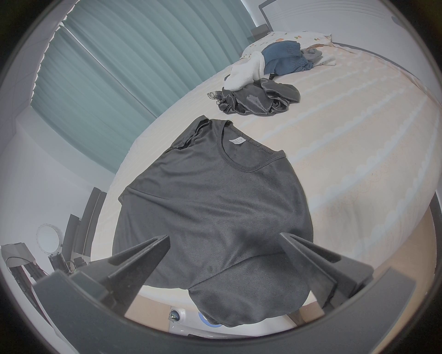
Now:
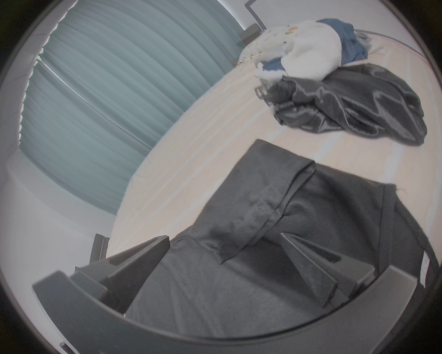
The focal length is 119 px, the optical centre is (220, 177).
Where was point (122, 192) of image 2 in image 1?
[124, 152]
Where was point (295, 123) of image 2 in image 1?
[222, 109]
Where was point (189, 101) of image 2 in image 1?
[195, 81]
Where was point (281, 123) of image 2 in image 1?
[220, 109]
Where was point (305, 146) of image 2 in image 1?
[220, 118]
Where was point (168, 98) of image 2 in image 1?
[178, 76]
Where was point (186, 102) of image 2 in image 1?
[192, 81]
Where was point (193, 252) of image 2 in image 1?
[171, 155]
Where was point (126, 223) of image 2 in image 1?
[132, 164]
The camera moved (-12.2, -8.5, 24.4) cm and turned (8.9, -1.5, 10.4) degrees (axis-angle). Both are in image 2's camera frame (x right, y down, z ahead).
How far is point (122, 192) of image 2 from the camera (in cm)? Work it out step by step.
In image 1: (124, 152)
Lens distortion: too large to triangulate
Depth by eye ≈ 154.2 cm
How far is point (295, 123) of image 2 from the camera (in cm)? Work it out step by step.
In image 1: (222, 109)
Lens distortion: too large to triangulate
Depth by eye ≈ 13.6 cm
